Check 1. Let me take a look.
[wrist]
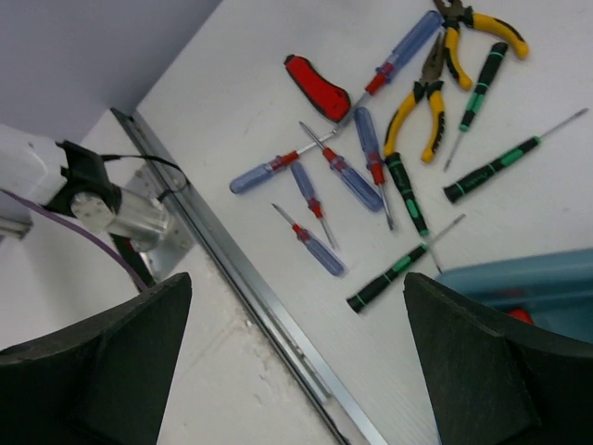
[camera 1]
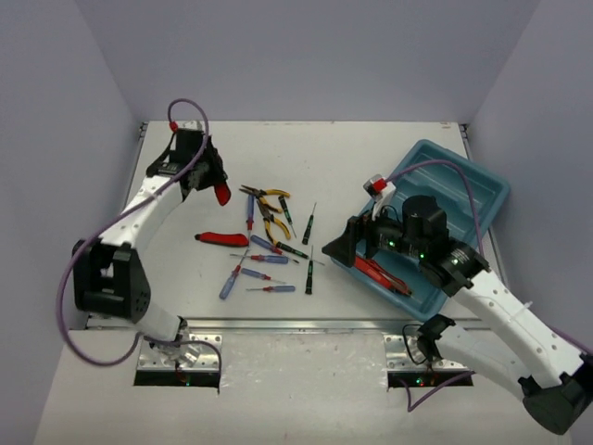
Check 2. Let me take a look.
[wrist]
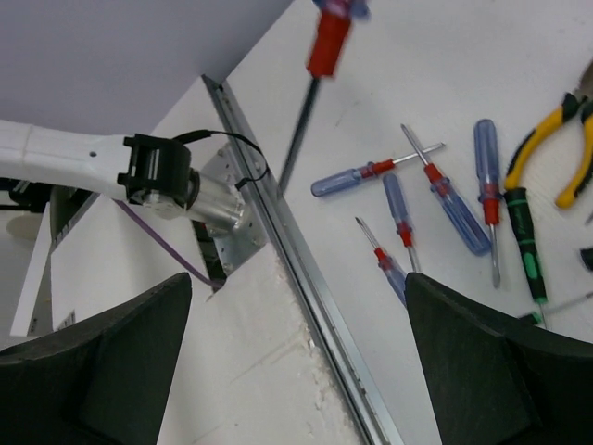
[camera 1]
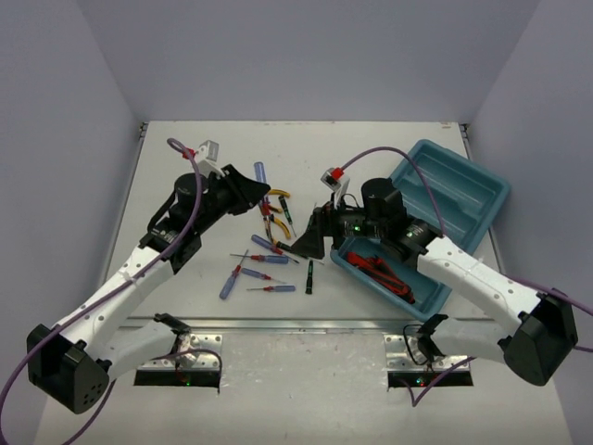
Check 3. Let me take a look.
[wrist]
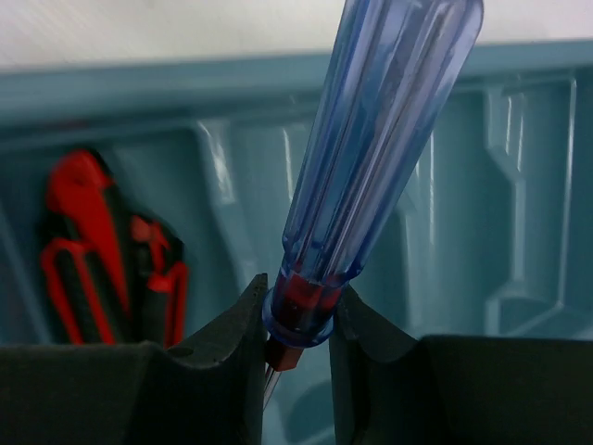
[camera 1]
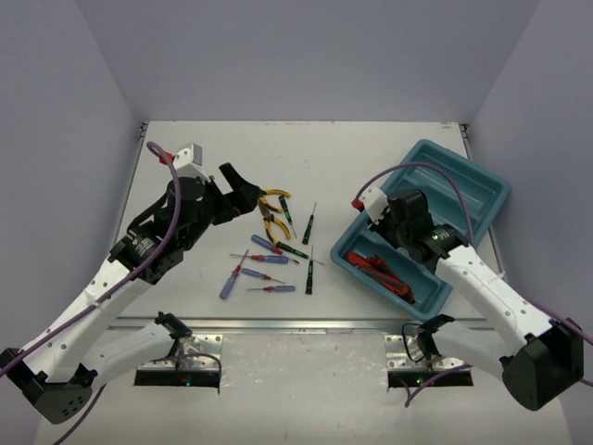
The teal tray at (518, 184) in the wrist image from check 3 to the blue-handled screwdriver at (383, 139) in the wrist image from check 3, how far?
roughly 278 mm
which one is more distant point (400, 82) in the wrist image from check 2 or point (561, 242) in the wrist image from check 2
Point (400, 82) in the wrist image from check 2 lies farther out.
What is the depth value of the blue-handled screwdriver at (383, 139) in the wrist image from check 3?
About 75 mm from the camera.
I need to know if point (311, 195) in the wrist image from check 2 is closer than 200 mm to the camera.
No
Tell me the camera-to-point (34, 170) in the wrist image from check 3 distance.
Looks like 192 mm.
